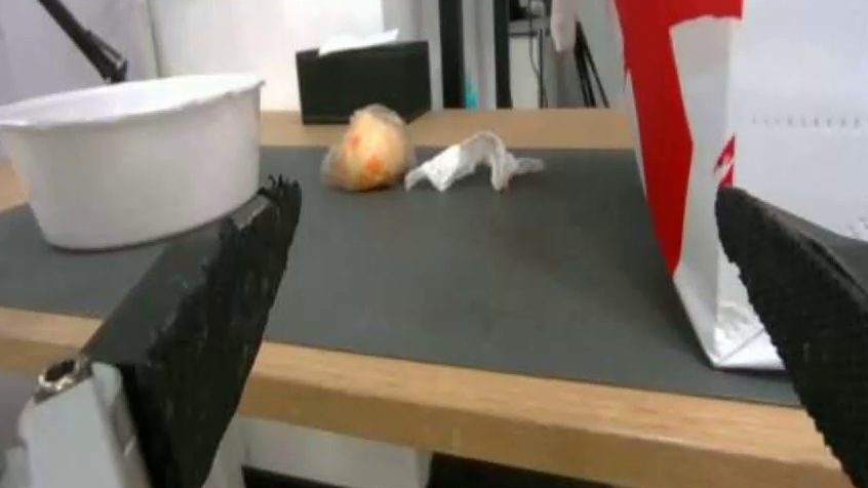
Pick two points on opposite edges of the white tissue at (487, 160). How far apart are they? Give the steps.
True span ≈ 12.5 cm
Endpoints: (424, 162), (541, 160)
Span in pixels = √((541 - 424)² + (162 - 160)²) = 117 px
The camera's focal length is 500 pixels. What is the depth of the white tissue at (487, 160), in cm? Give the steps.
Distance from the camera = focal length · true span / span in pixels = 500 · 12.5 / 117 = 53.4 cm
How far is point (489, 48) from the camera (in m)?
1.492
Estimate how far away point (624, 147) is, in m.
0.625
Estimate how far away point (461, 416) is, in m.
0.249
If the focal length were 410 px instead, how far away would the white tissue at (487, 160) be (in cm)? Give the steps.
Distance from the camera = focal length · true span / span in pixels = 410 · 12.5 / 117 = 43.8 cm
